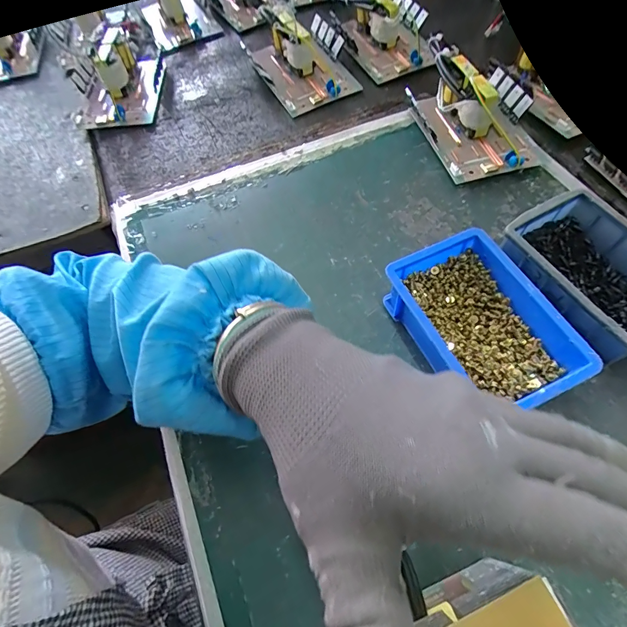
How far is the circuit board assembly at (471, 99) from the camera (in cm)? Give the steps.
Opposite edges: (432, 35), (518, 171)
True size ≈ 19.5 cm
Apparent size = √((518 - 432)² + (171 - 35)²) = 161 px
Focal length ≈ 360 px
Depth = focal length × true size / apparent size = 360 × 19.5 / 161 = 43.6 cm
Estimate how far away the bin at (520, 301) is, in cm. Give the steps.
Opposite edges: (413, 252), (548, 401)
True size ≈ 16.9 cm
Apparent size = √((548 - 413)² + (401 - 252)²) = 201 px
Depth = focal length × true size / apparent size = 360 × 16.9 / 201 = 30.3 cm
